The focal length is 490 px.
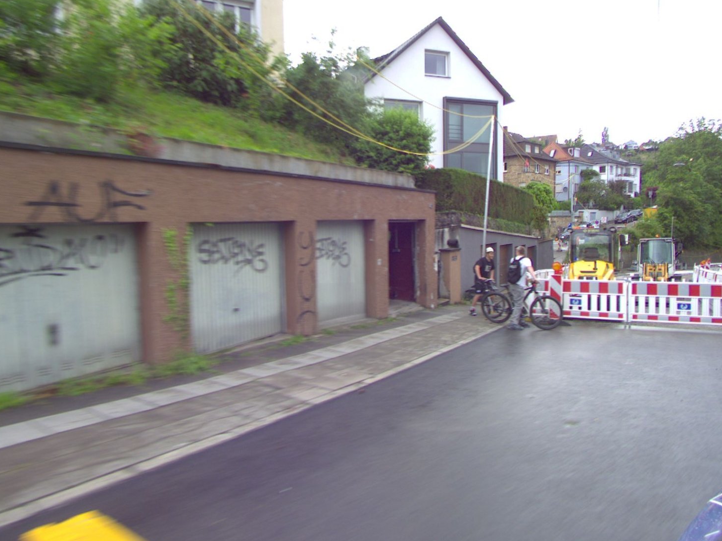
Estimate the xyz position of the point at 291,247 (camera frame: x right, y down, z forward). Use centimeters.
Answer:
(-122, -40, 859)

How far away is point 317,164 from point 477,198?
10.3 meters

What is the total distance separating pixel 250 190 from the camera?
7489 mm

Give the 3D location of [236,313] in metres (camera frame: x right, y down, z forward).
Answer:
(-2.00, 0.67, 7.84)

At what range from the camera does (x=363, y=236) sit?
1113 centimetres

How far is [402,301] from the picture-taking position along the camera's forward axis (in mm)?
14049

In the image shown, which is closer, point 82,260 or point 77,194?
point 77,194

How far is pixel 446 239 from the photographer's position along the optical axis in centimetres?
1643

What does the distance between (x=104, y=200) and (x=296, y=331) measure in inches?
161

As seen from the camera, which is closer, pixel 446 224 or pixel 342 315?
pixel 342 315

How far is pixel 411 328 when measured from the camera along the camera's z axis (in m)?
10.2

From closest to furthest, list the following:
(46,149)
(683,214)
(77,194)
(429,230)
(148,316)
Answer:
(46,149), (77,194), (148,316), (429,230), (683,214)

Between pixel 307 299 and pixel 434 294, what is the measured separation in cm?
604

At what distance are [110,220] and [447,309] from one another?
9670mm

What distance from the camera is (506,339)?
30.9ft

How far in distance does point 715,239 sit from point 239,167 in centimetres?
7666

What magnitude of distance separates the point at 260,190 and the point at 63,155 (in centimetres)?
305

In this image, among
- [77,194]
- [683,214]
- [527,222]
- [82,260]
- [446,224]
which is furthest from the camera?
[683,214]

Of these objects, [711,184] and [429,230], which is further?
[711,184]

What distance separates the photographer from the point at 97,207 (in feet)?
17.9

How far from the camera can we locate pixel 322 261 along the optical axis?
9.79 m

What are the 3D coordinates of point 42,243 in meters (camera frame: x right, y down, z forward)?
(-3.54, -0.29, 5.25)

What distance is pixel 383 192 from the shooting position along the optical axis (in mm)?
11243
